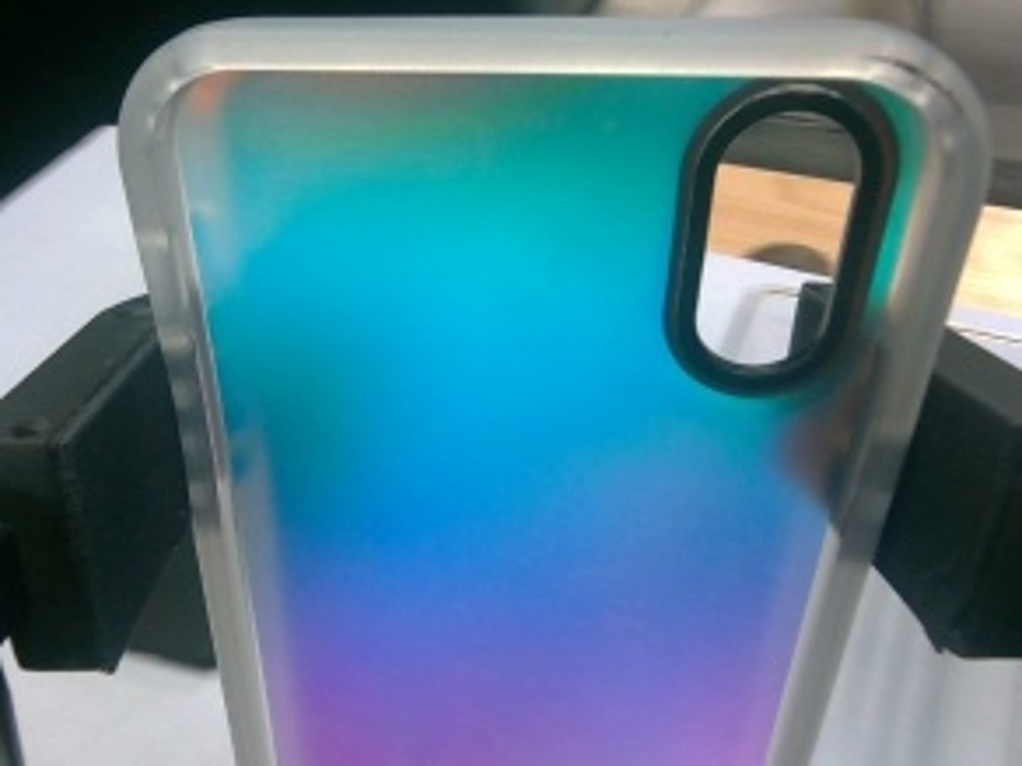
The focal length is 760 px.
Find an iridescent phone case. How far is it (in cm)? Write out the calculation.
Position in the image: (526, 452)
Edges: (173, 391), (925, 391)
Span in pixels = 925 - 173 = 752 px
True span ~ 7.6 cm
Depth = focal length * true span / span in pixels = 760 * 7.6 / 752 = 7.7 cm
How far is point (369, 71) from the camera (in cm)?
6.6
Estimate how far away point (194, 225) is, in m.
0.07
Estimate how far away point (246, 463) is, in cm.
8.3
